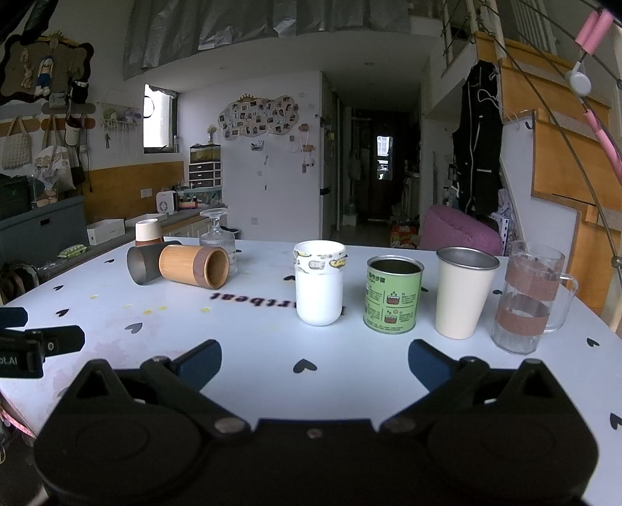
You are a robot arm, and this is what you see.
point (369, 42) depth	1633 millimeters
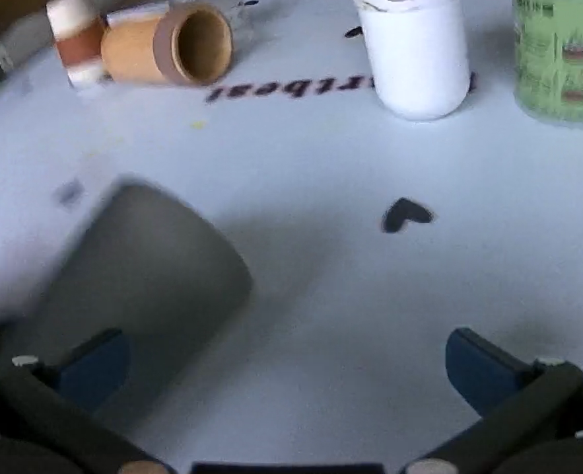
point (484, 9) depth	380 millimeters
